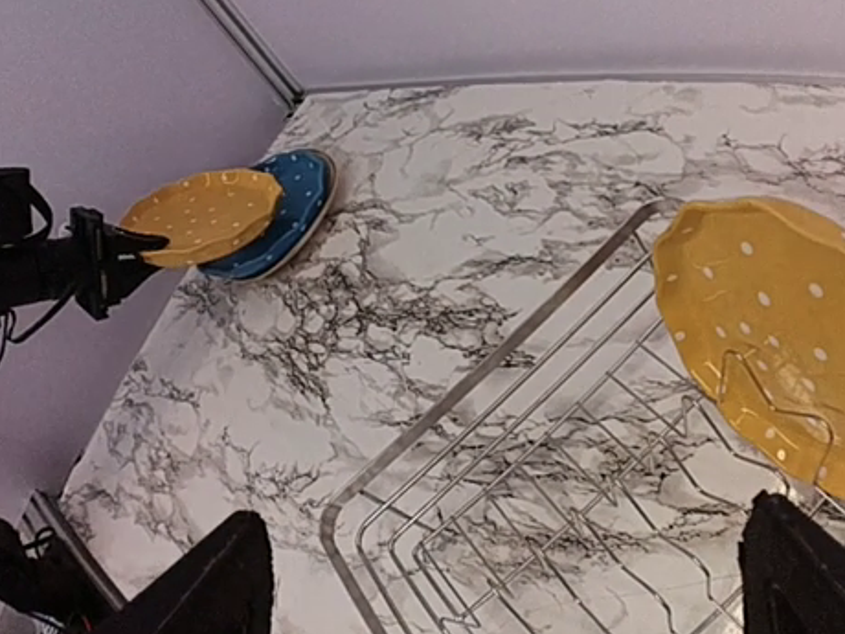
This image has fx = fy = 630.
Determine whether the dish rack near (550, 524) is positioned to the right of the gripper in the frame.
yes
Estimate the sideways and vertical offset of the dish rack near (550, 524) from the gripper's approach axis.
You'd move 0.038 m right and 0.272 m down.
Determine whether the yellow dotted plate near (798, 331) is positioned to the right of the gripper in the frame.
yes
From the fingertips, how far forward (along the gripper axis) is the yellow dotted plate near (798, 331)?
0.180 m or so.
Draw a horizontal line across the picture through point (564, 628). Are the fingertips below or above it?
In the picture, the fingertips are above point (564, 628).
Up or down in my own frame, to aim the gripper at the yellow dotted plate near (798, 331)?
The gripper should go down.
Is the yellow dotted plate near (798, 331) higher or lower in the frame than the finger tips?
The yellow dotted plate near (798, 331) is higher in the frame.
